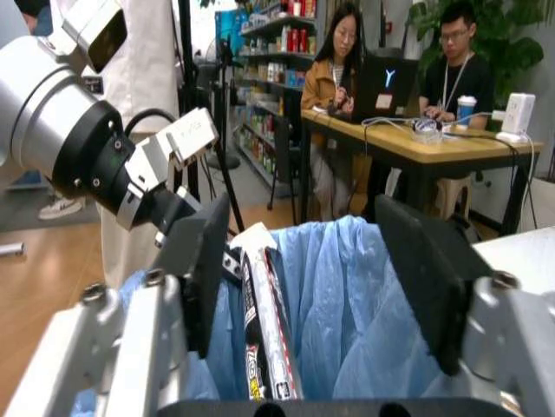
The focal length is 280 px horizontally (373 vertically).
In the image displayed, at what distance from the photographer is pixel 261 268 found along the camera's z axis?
22.8cm

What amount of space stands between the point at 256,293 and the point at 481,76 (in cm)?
215.0

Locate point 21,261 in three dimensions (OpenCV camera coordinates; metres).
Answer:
(-1.613, 0.234, 1.753)

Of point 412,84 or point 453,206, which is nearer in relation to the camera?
point 412,84

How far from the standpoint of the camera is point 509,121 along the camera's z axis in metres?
1.329

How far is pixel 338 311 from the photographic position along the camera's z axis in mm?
243

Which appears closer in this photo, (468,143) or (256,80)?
(468,143)

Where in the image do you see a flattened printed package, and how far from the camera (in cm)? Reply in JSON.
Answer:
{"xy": [264, 321], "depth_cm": 19.8}

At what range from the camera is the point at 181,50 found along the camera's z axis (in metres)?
0.818

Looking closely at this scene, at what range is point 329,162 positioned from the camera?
1.880 metres

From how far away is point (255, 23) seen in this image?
3.502 meters

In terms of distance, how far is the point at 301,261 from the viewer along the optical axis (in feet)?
0.864

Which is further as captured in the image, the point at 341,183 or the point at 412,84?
the point at 341,183

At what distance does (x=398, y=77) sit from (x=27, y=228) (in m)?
2.667

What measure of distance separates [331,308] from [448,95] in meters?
2.167

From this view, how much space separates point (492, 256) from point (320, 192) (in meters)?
1.502

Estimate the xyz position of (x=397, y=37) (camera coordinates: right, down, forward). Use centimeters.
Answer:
(140.9, -151.2, 325.2)

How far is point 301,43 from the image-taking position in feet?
8.567
